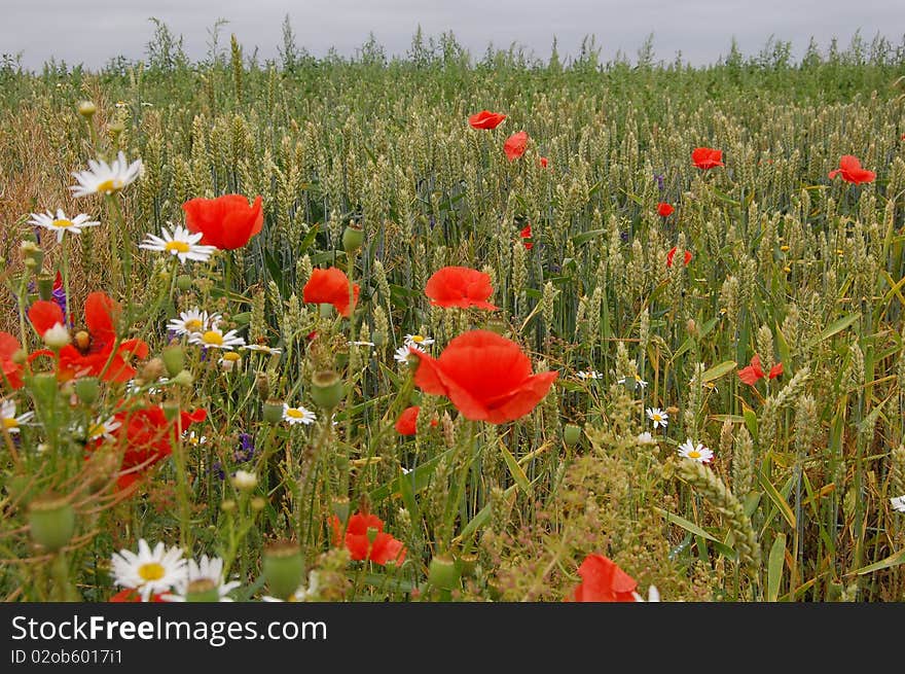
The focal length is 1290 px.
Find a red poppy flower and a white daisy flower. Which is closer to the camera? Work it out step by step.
Red poppy flower: pixel (483, 378), depth ≈ 61.6 cm
White daisy flower: pixel (179, 244), depth ≈ 73.3 cm
Comparison: 61.6 < 73.3
Closer to the camera: red poppy flower
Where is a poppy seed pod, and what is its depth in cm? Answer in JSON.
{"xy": [51, 521], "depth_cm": 50.3}
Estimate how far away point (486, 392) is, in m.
0.62
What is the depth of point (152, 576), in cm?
55.8
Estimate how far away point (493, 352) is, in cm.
61.9
